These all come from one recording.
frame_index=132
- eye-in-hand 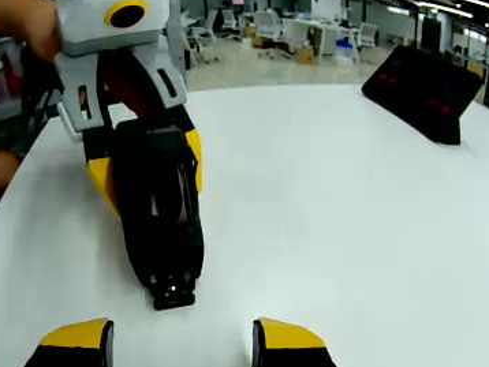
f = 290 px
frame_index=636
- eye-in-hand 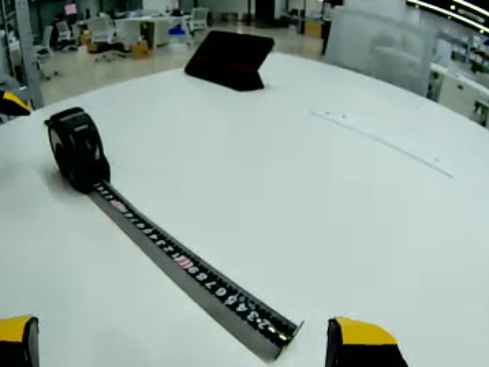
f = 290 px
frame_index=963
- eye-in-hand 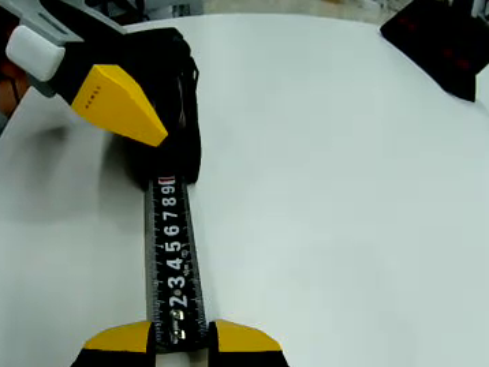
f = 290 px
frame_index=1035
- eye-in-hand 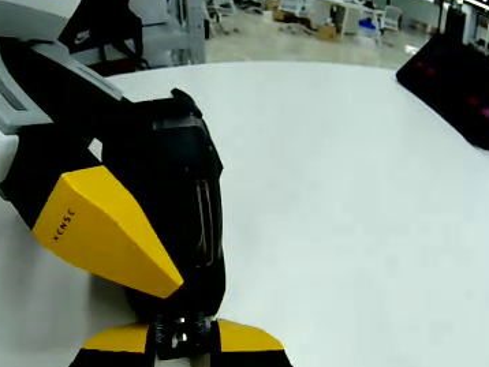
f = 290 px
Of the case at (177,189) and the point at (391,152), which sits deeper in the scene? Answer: The point at (391,152)
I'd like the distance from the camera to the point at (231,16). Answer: 4266mm
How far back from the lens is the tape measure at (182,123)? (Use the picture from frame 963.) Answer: 164mm
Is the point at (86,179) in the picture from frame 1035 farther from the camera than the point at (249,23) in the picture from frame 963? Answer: No
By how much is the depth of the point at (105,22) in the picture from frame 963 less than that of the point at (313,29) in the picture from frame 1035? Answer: 3672mm
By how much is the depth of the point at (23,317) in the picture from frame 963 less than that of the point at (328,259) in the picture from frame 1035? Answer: 58mm
